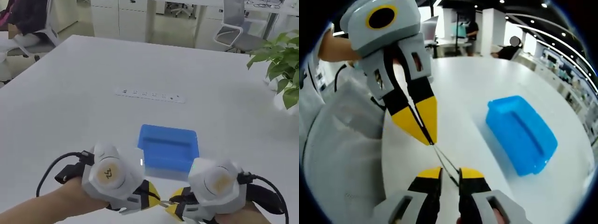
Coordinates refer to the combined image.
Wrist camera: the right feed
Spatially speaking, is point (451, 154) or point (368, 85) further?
point (451, 154)

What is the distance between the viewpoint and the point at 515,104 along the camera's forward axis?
0.228 m

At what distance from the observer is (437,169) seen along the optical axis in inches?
3.77

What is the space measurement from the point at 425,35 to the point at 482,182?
90.6cm

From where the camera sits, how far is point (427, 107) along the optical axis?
97 millimetres

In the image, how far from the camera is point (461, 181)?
78 mm

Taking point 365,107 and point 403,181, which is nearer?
point 403,181

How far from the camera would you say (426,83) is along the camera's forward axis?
0.093 meters

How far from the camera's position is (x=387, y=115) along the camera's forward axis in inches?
9.55

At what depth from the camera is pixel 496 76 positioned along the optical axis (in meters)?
0.412

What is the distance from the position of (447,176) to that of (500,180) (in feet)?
0.321

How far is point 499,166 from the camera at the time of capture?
155mm

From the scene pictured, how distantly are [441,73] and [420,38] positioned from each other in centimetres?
35.3

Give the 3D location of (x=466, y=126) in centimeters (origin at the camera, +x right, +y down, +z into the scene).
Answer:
(3.6, 1.7, 21.9)

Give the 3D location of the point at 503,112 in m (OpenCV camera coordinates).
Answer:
(0.142, -0.017, 0.235)

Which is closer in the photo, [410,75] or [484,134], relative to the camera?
[410,75]

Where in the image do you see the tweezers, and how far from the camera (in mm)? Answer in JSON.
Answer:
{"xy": [453, 180], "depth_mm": 143}

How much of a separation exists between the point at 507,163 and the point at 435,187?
160mm
